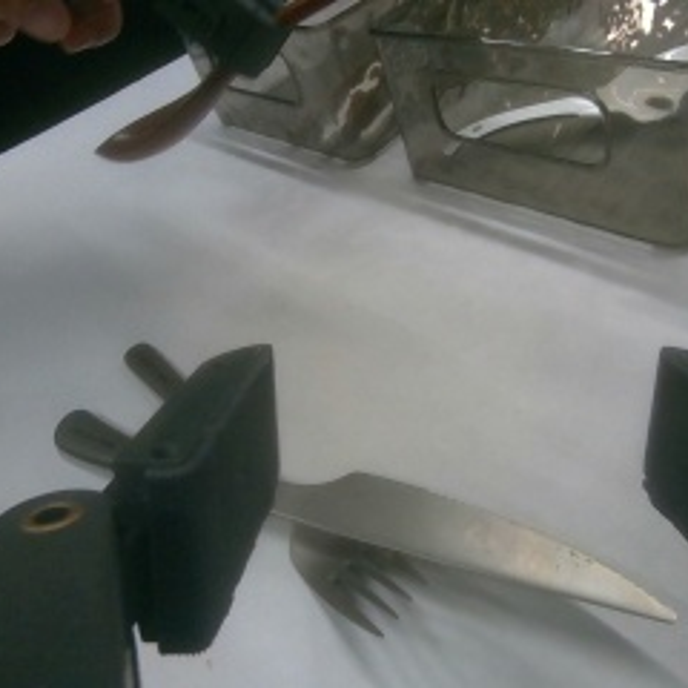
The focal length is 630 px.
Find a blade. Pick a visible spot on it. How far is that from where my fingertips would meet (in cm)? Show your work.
Where the fingertips would meet: pixel (455, 380), depth ≈ 11.2 cm
Blade: pixel (362, 508), depth ≈ 18.4 cm
Forward = object depth - fingertip depth = 18.4 - 11.2 = 7.2 cm
Right of the fingertips ≈ -2.2 cm
Down from the fingertips ≈ 4.2 cm
Distance = sqrt(forward^2 + right^2 + down^2) = sqrt(7.2^2 + (-2.2)^2 + 4.2^2) = 8.6 cm
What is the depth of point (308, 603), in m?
0.183
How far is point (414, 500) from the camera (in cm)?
18.0
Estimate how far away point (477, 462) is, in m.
0.203
